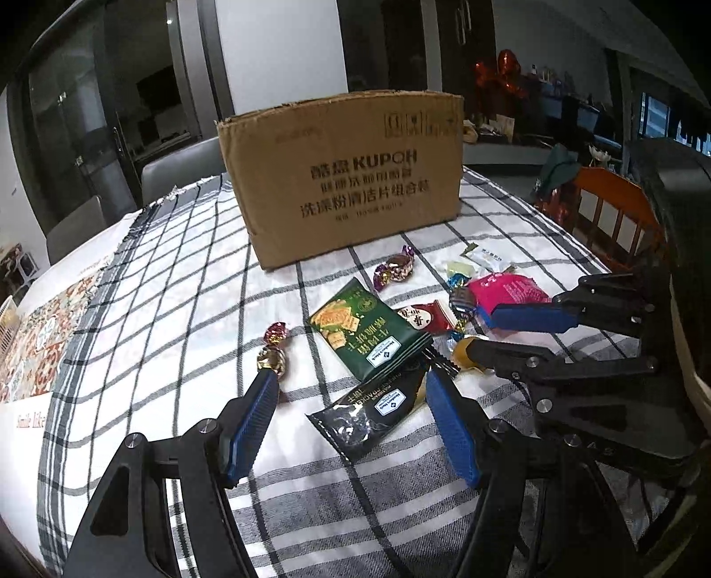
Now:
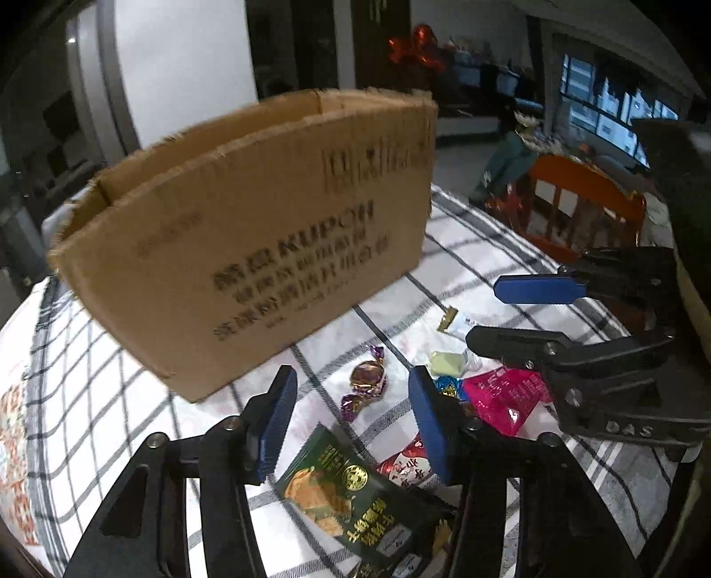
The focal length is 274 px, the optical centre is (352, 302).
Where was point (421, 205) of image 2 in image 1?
[454, 166]
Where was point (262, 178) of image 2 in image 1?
[349, 119]
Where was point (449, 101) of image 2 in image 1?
[532, 131]
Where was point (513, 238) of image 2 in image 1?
[541, 217]
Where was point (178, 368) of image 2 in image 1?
[267, 229]
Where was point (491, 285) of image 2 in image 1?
[512, 240]
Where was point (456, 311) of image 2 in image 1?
[476, 246]
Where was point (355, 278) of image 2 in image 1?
[403, 206]
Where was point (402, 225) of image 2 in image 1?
[439, 175]
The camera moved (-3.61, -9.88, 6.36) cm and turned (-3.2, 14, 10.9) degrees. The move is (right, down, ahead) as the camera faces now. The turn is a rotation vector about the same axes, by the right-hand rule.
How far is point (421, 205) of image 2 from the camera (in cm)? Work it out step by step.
Match in image 1: (454, 166)
Lens distortion: too large to triangulate
Depth ≈ 19.1 cm
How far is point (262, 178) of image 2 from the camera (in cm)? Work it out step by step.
Match in image 1: (349, 119)
Lens distortion: too large to triangulate
Depth ≈ 10.7 cm
